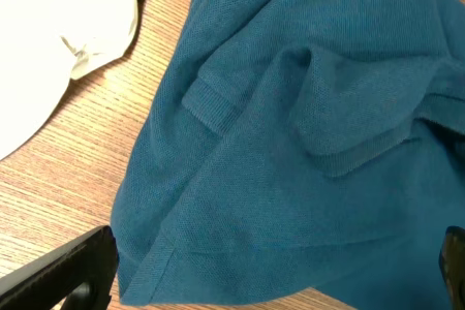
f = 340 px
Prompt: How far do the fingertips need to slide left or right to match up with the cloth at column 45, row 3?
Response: Left by 0.126 m

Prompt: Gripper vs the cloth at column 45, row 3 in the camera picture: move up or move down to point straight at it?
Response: Up

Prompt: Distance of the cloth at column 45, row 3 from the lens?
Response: 0.177 m

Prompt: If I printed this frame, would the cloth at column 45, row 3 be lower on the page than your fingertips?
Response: No

